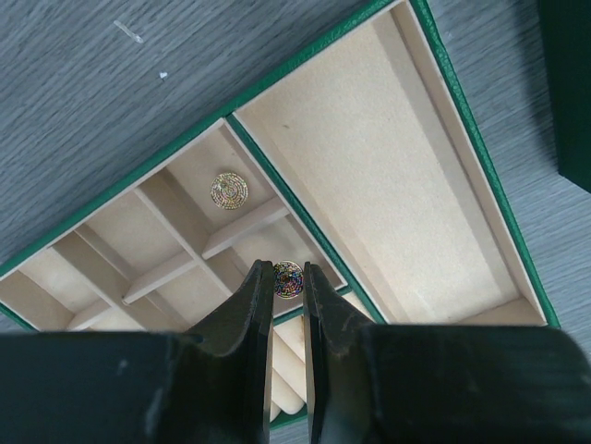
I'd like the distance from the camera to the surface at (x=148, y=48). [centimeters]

13 centimeters

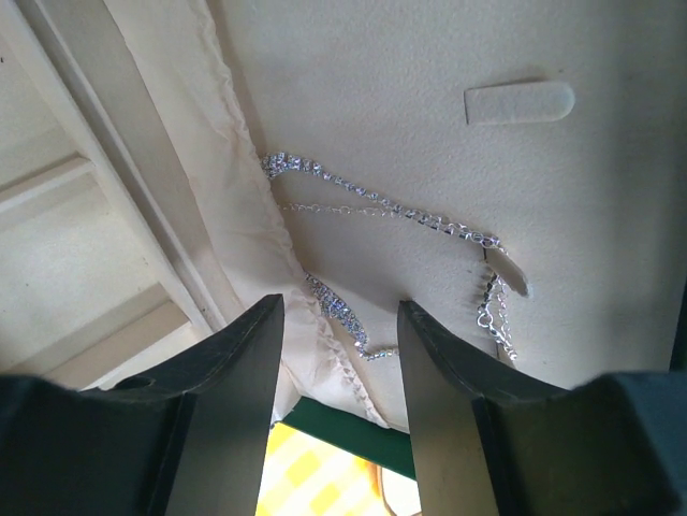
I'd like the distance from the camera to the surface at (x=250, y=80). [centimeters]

12 centimeters

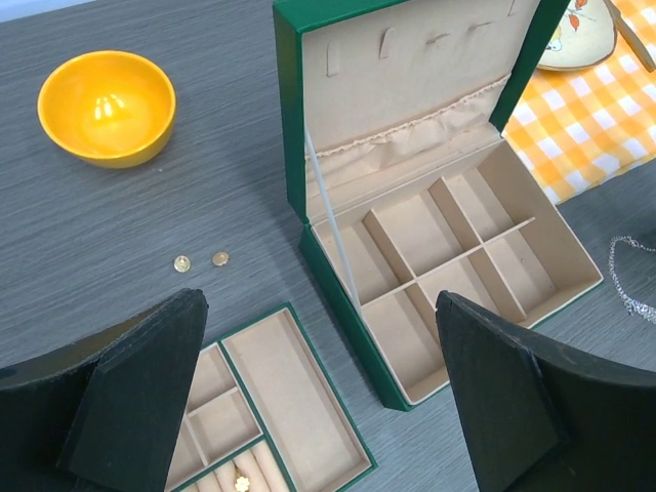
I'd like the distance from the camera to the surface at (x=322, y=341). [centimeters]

37 centimeters

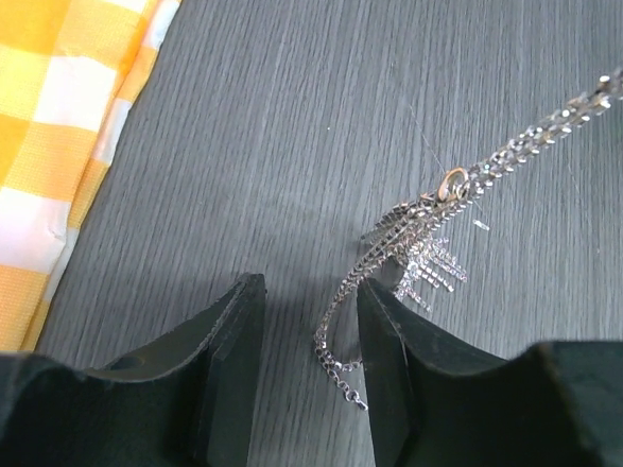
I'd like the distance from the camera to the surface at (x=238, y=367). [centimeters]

9 centimeters

